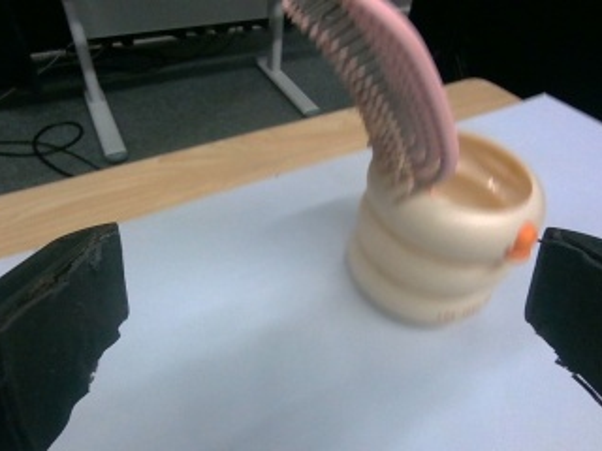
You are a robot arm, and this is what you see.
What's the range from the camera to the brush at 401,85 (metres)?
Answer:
Around 0.169 m
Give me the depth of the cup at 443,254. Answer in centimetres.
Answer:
Around 22.1 cm
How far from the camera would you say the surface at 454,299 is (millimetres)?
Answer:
Around 250 mm
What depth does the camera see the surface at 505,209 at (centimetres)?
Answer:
Around 21.6 cm
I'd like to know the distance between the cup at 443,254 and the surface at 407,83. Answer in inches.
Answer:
Around 3.8 in
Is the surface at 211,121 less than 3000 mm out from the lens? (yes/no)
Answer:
Yes
